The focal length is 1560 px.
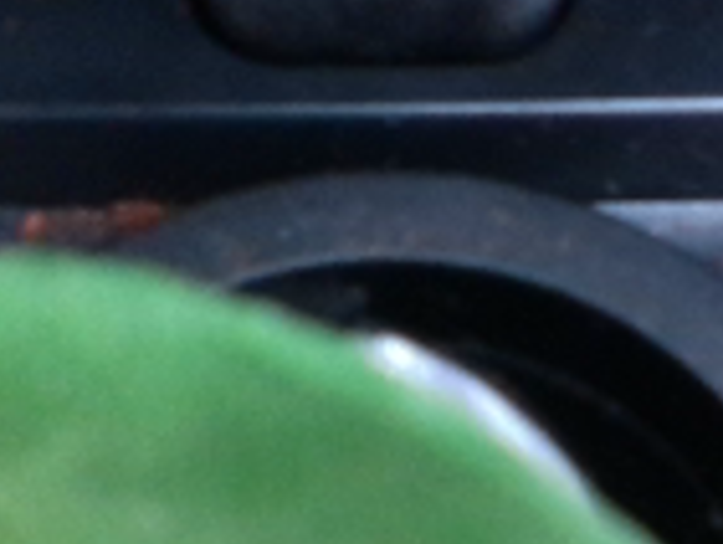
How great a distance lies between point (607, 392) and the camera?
0.09 m

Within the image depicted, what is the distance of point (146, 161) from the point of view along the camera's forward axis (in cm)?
9.6

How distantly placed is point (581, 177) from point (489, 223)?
1.0 centimetres

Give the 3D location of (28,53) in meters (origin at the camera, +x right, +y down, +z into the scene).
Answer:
(-0.019, -0.013, 0.094)

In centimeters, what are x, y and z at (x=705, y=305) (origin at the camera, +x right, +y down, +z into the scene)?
(1.9, 0.2, 8.7)

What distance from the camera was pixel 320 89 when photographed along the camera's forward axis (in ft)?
0.30

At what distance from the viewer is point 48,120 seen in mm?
93

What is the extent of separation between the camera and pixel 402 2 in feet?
0.30

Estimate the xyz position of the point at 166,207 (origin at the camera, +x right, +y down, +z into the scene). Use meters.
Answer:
(-0.012, -0.004, 0.099)

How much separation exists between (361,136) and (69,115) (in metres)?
0.02

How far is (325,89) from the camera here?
0.304 feet

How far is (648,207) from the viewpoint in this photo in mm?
99

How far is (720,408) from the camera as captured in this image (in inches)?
3.33

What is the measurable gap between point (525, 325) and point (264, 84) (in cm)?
2.1

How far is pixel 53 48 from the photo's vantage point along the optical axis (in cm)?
9.4

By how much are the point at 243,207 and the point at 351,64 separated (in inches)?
0.44
